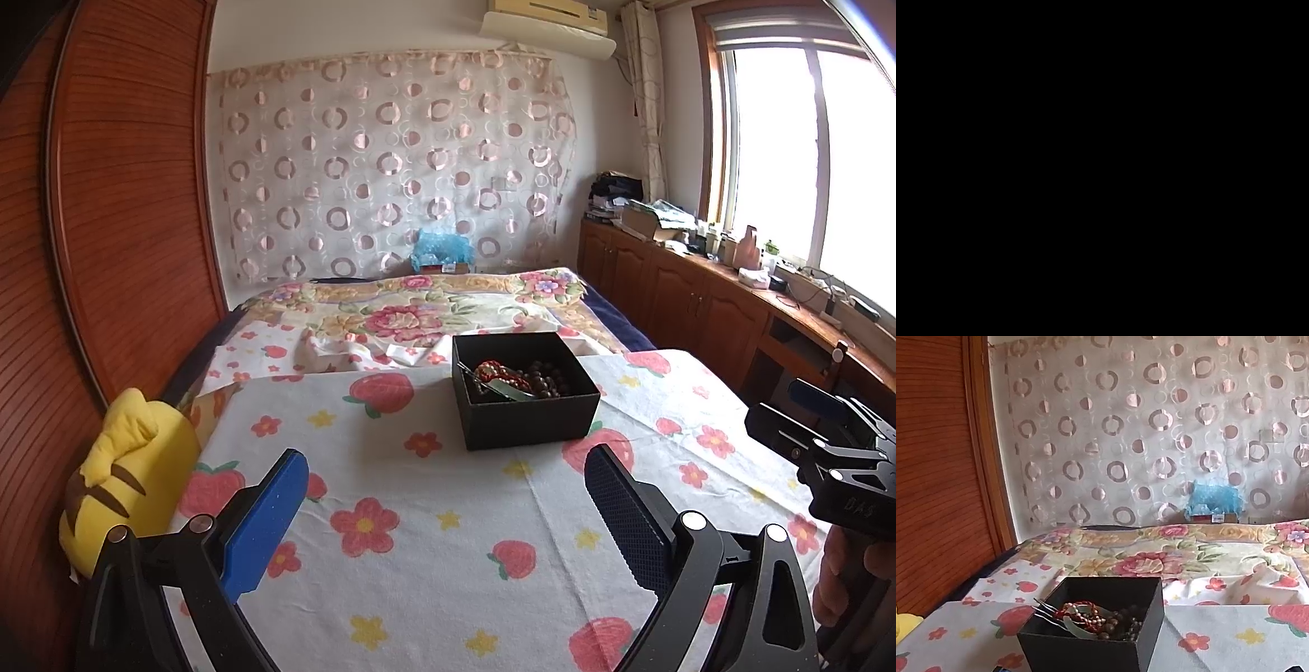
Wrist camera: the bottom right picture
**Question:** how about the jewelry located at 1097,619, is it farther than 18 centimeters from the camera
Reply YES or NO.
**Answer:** YES

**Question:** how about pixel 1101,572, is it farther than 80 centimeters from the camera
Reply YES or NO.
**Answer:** YES

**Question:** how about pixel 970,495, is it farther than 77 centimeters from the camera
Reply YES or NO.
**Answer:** YES

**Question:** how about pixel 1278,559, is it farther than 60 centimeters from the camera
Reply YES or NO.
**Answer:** YES

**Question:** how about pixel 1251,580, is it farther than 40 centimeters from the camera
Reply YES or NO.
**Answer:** YES

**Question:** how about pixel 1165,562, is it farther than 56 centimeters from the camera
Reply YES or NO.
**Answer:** YES

